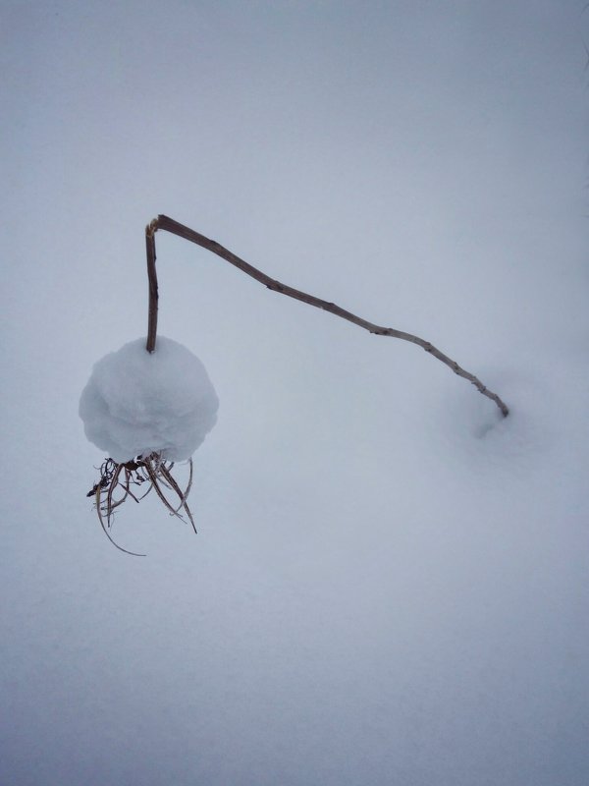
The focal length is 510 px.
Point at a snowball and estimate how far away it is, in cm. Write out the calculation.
Position in the image: (148, 402)
Edges: (80, 410), (216, 394)
Span in the image = √((216 − 80)² + (410 − 394)²) = 137 px
Real span ≈ 8.5 cm
Distance = focal length × real span ÷ span in the image = 510 × 8.5 ÷ 137 = 31.6 cm
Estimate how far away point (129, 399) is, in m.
0.305
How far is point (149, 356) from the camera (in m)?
0.299
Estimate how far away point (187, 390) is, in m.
0.309
